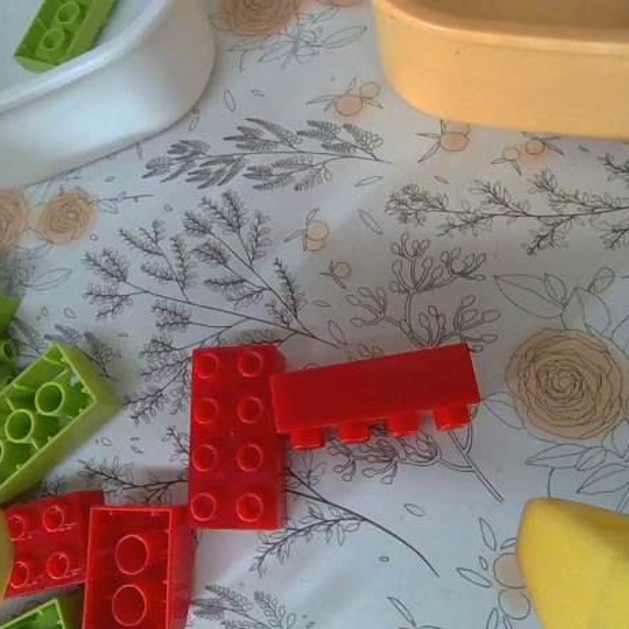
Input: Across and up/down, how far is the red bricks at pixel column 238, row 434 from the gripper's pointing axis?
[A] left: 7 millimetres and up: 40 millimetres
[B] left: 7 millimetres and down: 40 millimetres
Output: [B]
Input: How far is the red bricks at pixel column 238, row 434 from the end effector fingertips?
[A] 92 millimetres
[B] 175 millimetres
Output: [A]
